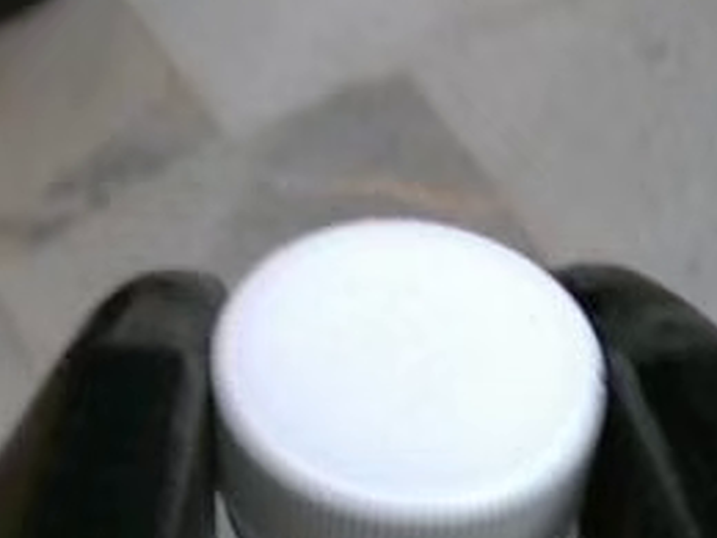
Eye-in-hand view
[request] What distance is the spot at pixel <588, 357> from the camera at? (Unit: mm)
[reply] roughly 81 mm
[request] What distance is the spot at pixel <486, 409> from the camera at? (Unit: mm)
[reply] roughly 78 mm
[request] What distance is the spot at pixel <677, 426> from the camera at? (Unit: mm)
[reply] roughly 72 mm
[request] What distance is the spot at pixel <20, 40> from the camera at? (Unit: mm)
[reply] roughly 850 mm
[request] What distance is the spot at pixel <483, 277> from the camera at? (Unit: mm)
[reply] roughly 87 mm
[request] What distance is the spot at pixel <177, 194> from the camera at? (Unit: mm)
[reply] roughly 796 mm
